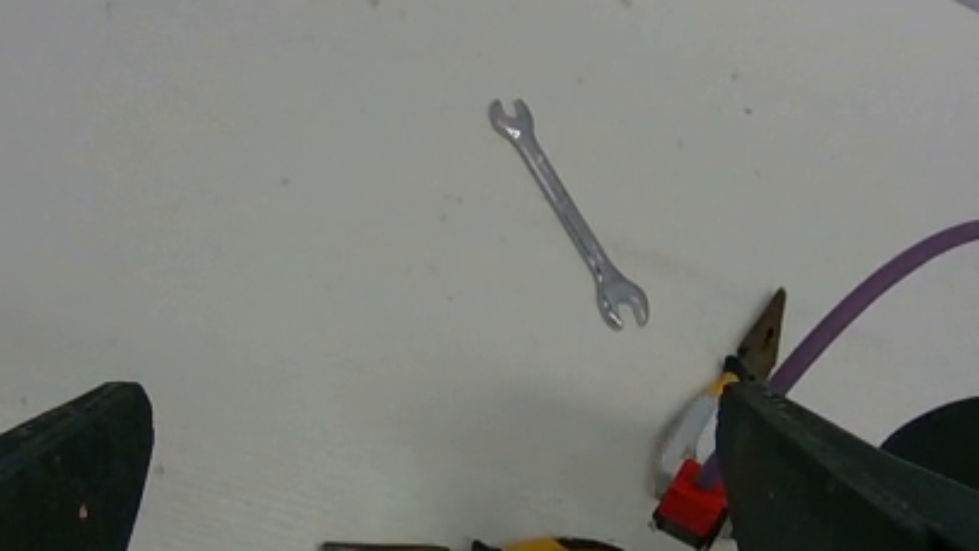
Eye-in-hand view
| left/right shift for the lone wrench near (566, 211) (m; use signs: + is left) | -0.06 |
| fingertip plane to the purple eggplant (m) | Not found |
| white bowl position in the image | No white bowl in view |
